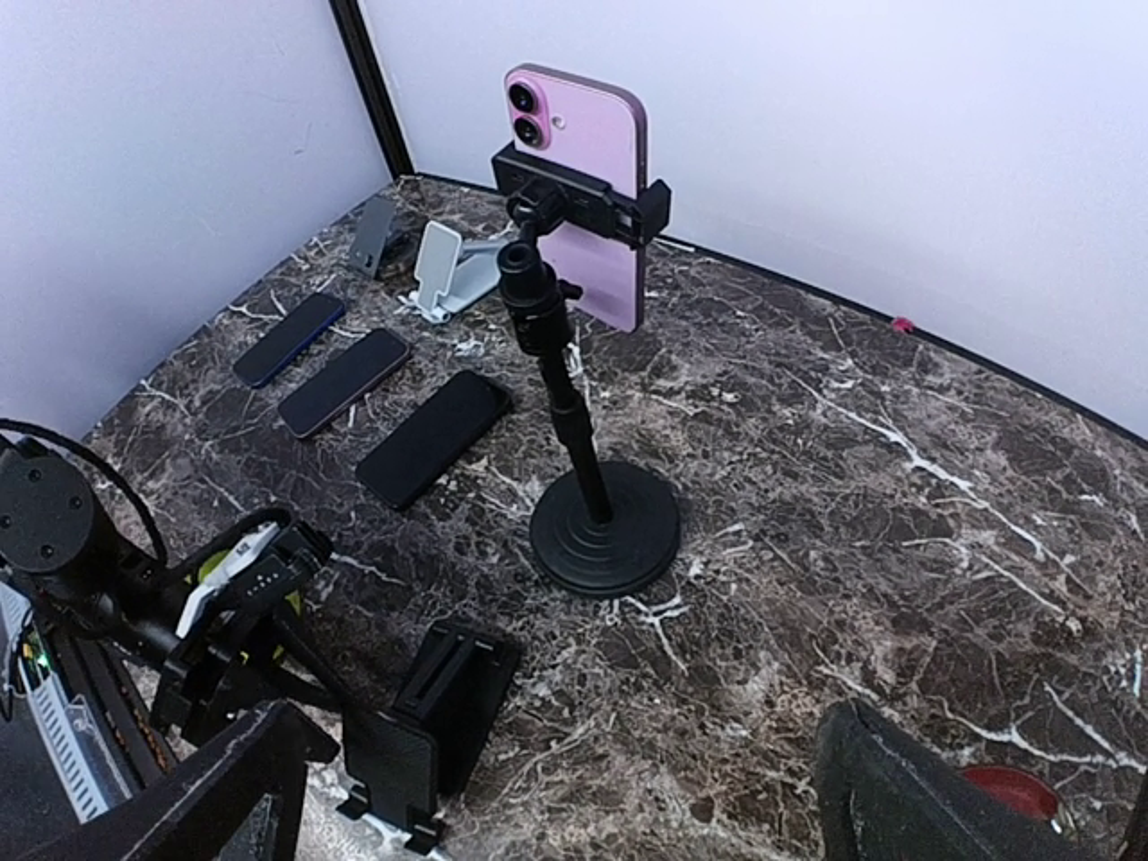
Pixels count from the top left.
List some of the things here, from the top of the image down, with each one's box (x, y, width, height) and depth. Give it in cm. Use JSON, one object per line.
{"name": "pink smartphone", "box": [504, 65, 144, 267], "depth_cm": 23.3}
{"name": "black phone holder", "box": [493, 145, 187, 454], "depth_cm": 43.7}
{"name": "white phone stand", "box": [405, 221, 103, 104], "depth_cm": 61.1}
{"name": "black smartphone", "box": [233, 292, 111, 95], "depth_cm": 69.0}
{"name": "black smartphone", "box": [278, 328, 133, 111], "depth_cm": 61.7}
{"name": "black smartphone", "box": [355, 371, 158, 140], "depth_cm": 53.9}
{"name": "black phone holder", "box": [339, 622, 181, 232], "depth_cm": 31.5}
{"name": "small red object", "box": [961, 766, 99, 56], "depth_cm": 26.1}

